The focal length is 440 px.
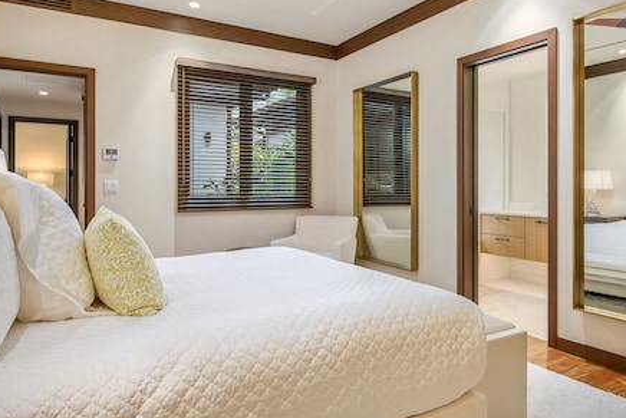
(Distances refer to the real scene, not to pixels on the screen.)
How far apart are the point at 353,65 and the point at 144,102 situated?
2183 millimetres

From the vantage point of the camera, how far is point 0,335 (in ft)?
4.05

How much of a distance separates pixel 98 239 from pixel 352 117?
3479 mm

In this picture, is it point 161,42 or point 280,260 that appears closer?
point 280,260

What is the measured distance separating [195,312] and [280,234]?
324 cm

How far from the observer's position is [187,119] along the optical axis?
4.30 meters

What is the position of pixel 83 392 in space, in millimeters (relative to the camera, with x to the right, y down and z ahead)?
(-525, 423, 1089)

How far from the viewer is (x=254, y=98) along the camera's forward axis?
4628 mm

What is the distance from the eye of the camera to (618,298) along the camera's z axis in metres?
2.50

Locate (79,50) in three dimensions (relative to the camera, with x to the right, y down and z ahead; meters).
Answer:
(-1.98, -1.36, 3.85)

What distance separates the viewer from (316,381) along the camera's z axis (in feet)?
4.30

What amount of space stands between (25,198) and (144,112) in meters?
2.81

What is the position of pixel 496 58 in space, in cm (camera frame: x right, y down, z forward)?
(139, -115, 316)

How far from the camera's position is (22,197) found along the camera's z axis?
1.49m

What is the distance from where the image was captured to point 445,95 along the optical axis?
11.9 feet

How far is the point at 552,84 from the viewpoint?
2759 millimetres

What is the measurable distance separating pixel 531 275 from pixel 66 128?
25.1 feet

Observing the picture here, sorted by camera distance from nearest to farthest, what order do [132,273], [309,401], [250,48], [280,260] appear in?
[309,401] → [132,273] → [280,260] → [250,48]

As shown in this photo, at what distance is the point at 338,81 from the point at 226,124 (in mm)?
1439

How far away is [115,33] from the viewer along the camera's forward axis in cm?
396

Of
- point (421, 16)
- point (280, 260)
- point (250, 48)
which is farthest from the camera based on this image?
point (250, 48)

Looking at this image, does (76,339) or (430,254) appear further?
(430,254)

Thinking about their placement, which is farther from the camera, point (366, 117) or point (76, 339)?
point (366, 117)
